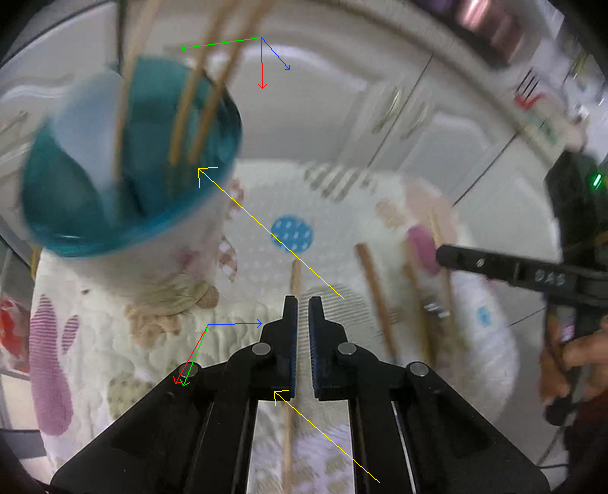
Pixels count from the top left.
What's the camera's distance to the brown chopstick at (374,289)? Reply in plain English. The depth is 0.213 meters.
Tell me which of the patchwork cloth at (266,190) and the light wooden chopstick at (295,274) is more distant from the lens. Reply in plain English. The patchwork cloth, by depth.
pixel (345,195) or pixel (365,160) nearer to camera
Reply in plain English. Closer: pixel (345,195)
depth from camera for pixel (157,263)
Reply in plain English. Roughly 0.078 meters from the viewpoint.
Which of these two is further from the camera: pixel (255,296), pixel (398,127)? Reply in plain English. Pixel (398,127) is the farther one.
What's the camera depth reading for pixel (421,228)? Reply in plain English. Around 0.288 meters.
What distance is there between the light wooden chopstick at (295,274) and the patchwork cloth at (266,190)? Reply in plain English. Estimated: 0.096 meters.
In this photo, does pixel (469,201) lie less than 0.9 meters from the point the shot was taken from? yes
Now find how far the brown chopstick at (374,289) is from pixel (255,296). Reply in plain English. It comes to 0.111 meters.
